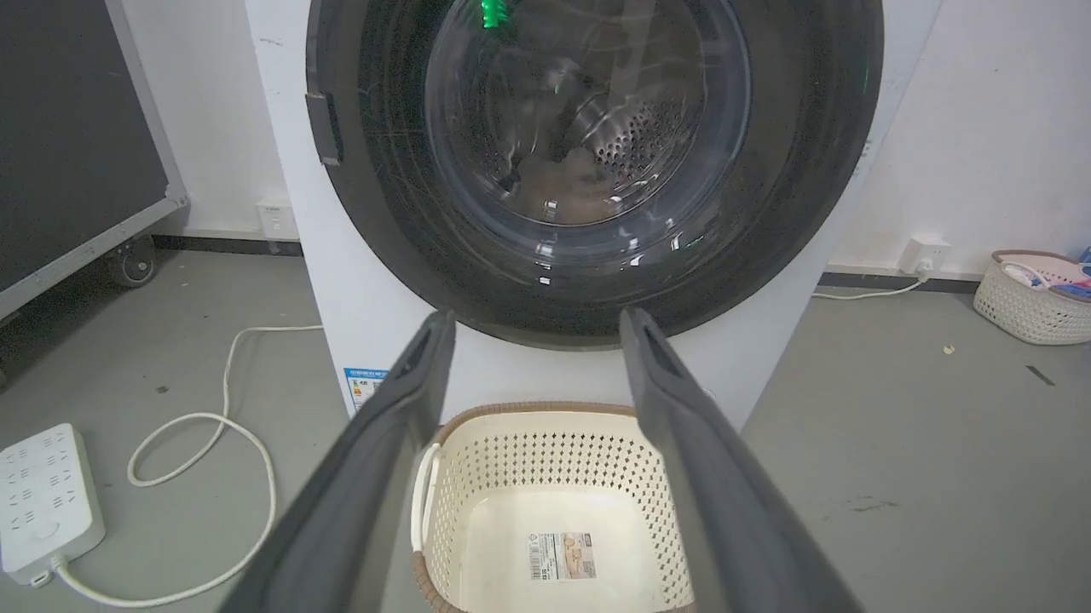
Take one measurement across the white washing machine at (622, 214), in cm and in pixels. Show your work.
Real span ≈ 60.9 cm
Edges: (294, 214), (848, 214)
Span in pixels = 848 - 294 = 554 px
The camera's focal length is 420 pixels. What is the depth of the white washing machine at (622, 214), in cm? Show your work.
Distance from the camera = focal length × real span / span in pixels = 420 × 60.9 / 554 = 46.2 cm
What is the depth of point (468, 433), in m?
0.524
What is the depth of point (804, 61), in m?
0.339
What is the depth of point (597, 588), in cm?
49.6
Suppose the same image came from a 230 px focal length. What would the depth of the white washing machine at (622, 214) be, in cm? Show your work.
Distance from the camera = focal length × real span / span in pixels = 230 × 60.9 / 554 = 25.3 cm
